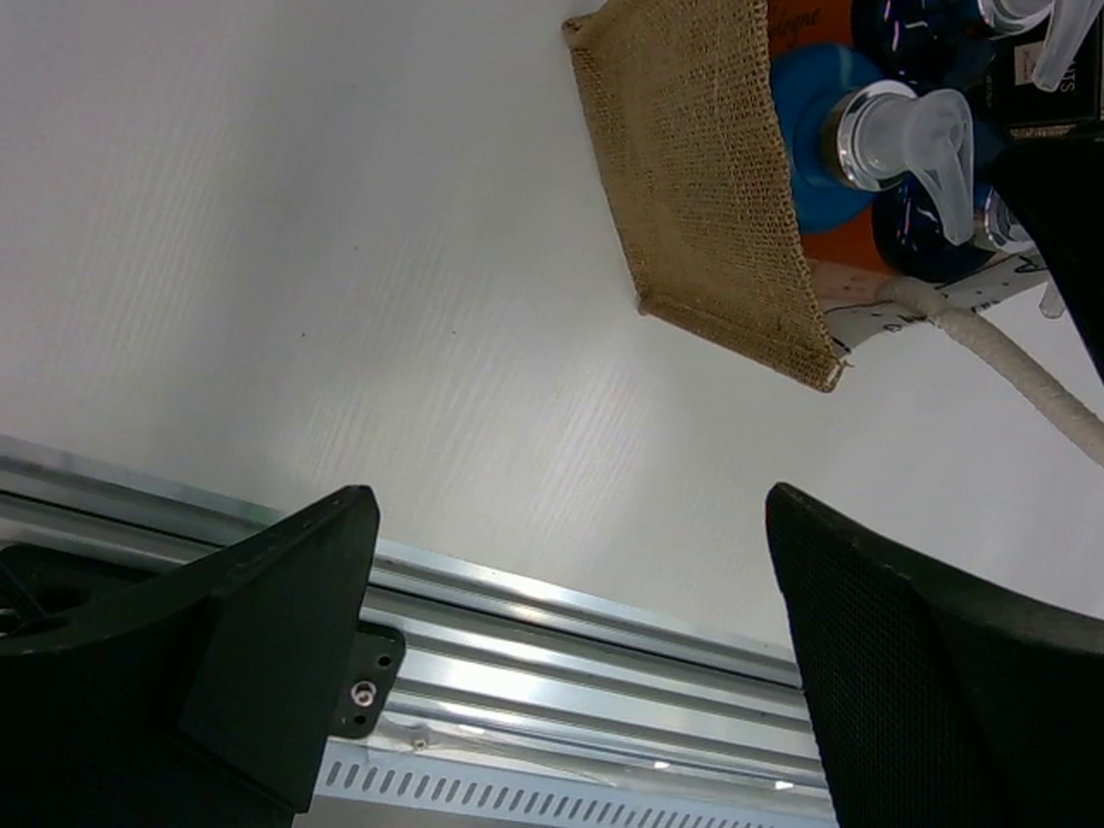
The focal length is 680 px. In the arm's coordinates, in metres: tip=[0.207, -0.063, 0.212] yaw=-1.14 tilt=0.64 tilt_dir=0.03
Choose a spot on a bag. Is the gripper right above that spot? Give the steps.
Bag: at (708, 173)
Spot straight below the gripper: (458, 342)
Offset right in the image ≈ 0.071 m
Offset up in the image ≈ 0.074 m
Image right, in the arm's axes = (cos(yaw), sin(yaw)) = (cos(-1.14), sin(-1.14)) = (0.418, -0.909)
Image up, in the arm's axes = (-sin(yaw), cos(yaw)) = (0.909, 0.418)
Move = offset right · image right + offset up · image up = 0.071 · (0.418, -0.909) + 0.074 · (0.909, 0.418) = (0.097, -0.034) m
Goal = tip + move = (0.207, -0.063) + (0.097, -0.034) = (0.304, -0.097) m
Length of the move = √(0.097² + (-0.034)²) = 0.103 m
Lined up (within 0.02 m)? 0.103 ≥ 0.02, so no
